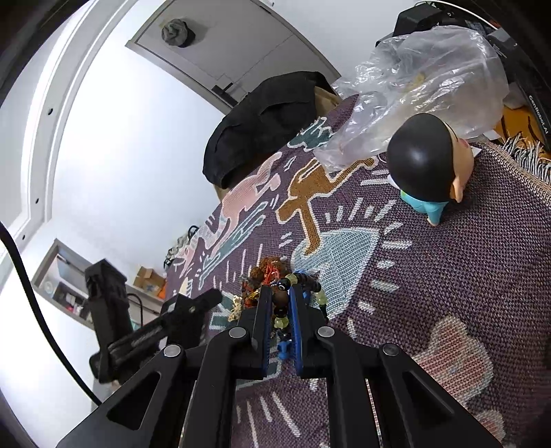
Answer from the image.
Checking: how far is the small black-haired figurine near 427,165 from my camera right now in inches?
4.0

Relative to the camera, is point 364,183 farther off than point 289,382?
yes

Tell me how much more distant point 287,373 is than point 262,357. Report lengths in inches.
4.1

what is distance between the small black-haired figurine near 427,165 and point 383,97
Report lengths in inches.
4.8

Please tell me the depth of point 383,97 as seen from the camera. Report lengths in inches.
6.5

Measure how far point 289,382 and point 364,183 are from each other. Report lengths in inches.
9.3

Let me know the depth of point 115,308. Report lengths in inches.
6.4

